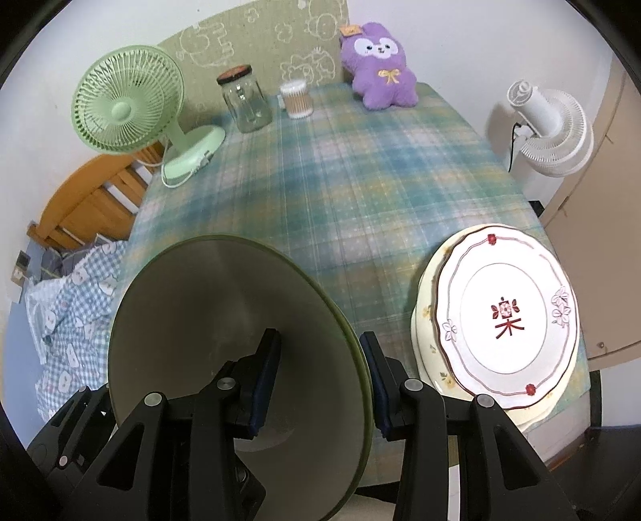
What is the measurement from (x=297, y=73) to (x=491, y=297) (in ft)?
1.913

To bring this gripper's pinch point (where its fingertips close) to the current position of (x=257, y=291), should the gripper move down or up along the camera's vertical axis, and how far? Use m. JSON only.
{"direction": "up", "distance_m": 0.029}

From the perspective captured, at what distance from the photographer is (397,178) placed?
0.314 meters

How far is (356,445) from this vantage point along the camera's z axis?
0.063m

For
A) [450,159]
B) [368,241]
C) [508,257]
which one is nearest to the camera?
[508,257]

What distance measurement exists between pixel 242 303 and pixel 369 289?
0.557 feet

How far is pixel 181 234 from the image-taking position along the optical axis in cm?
35.0

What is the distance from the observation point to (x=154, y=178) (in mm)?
453

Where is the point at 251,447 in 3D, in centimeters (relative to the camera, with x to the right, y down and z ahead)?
(-3.9, 10.0, 11.4)

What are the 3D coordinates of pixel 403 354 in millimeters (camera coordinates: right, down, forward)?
(83, 79, 224)

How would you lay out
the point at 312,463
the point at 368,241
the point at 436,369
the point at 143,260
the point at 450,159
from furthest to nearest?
the point at 143,260, the point at 450,159, the point at 368,241, the point at 436,369, the point at 312,463

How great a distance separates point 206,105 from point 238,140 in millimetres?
186

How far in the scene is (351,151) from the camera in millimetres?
354

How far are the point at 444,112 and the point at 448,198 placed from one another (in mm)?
257

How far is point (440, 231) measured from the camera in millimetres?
270

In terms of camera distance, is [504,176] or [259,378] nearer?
[259,378]

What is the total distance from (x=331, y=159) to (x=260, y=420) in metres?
0.364

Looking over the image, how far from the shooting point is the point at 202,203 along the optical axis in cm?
37.1

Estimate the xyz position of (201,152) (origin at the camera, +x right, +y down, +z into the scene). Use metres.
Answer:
(-0.240, -0.251, 0.421)

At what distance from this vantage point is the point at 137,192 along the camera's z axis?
0.614 m

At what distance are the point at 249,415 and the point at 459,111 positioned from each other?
2.698ft

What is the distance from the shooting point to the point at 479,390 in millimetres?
154

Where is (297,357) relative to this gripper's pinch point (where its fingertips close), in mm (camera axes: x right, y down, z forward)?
(-11, 3, -17)

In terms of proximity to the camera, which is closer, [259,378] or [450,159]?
[259,378]

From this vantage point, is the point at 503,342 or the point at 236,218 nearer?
the point at 503,342

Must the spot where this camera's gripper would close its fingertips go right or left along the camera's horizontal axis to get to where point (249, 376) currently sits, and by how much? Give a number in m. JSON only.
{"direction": "left", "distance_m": 0.026}

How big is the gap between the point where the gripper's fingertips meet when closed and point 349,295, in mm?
135
